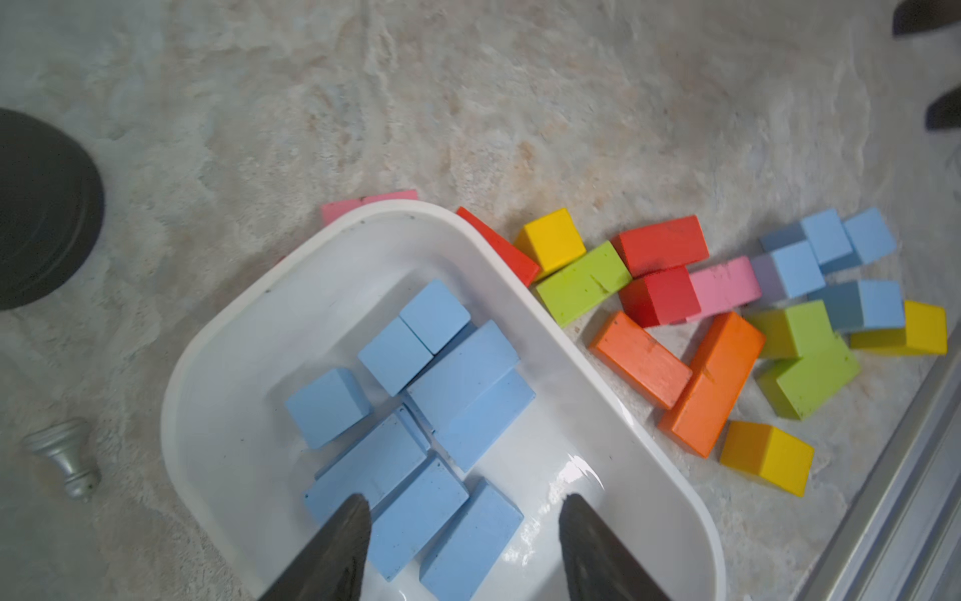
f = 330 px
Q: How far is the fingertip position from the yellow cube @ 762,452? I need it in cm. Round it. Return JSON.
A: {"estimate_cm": 20}
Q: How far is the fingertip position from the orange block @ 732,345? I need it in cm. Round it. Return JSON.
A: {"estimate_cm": 21}
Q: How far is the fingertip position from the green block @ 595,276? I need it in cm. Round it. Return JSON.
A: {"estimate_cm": 16}
